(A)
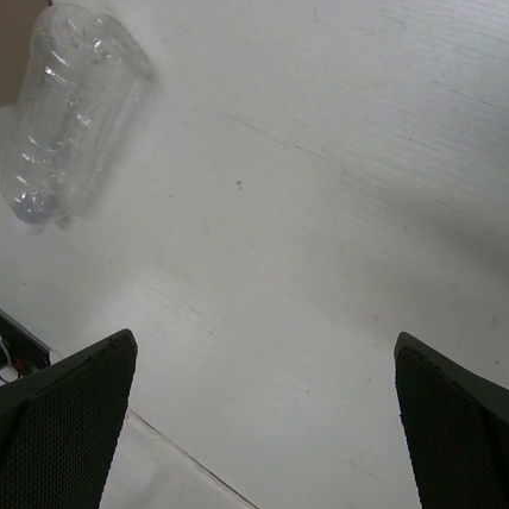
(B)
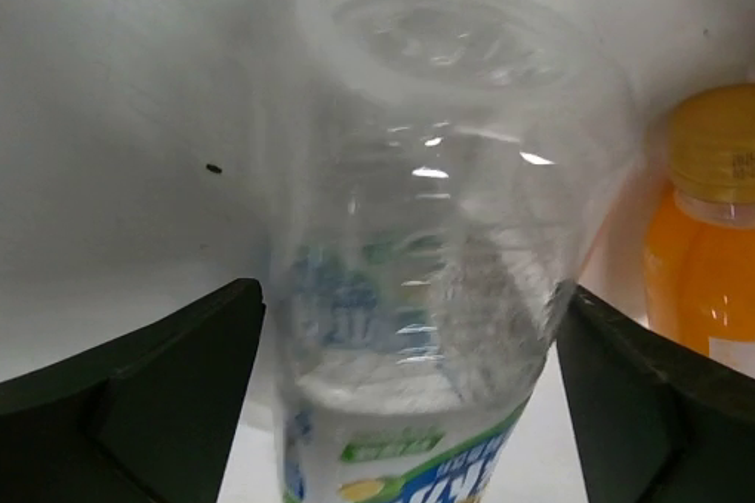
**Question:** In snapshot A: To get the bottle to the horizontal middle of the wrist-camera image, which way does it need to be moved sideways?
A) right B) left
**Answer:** A

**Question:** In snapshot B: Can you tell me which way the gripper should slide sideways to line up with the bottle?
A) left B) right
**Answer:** B

